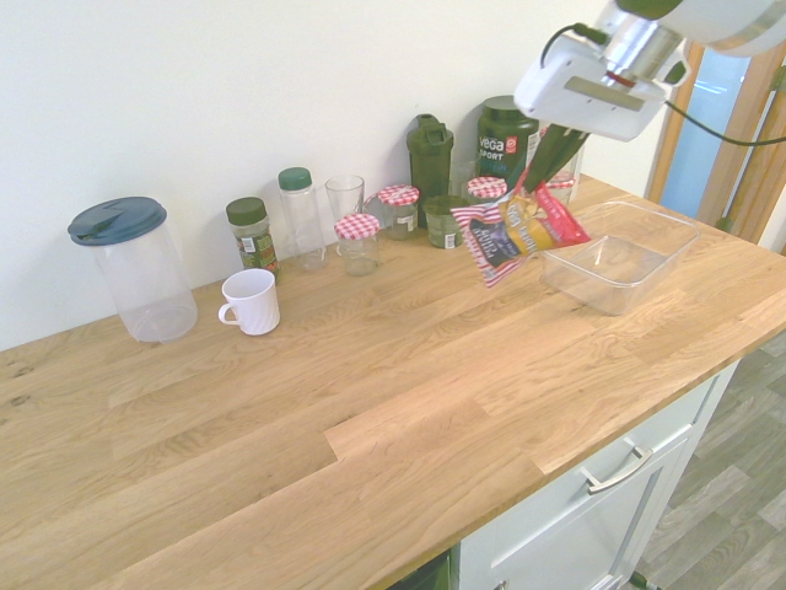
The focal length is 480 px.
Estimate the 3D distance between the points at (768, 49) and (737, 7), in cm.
7.1
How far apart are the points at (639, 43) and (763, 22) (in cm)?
11.3
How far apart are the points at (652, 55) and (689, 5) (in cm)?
12.5
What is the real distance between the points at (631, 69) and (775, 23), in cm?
12.6
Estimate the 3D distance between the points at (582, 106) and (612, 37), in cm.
7.2
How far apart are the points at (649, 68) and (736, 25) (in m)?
0.112
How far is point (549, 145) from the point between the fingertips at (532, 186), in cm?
6.4
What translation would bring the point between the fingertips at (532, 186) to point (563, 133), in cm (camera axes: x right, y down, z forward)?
1.6, -4.7, -7.1
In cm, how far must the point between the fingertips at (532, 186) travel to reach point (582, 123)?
10.4
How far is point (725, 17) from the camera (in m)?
0.385
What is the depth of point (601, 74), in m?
0.520
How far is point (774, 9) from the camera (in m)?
0.383
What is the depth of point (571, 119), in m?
0.554
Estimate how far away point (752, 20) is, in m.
0.389
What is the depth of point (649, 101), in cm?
58.0
